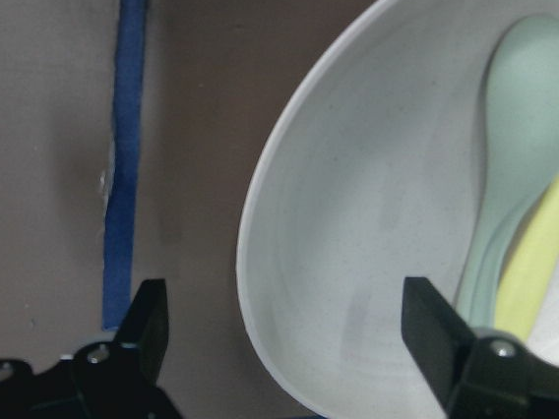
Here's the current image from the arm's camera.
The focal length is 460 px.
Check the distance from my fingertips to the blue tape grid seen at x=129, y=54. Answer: About 3.7 inches straight-line.
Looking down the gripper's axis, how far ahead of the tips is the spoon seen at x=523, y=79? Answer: Estimated 0.5 inches.
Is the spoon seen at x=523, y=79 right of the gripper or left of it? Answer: Right, as far as I can tell.
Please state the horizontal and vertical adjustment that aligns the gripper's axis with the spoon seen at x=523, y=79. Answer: The gripper should go 3.2 inches to the right and 2.9 inches up.
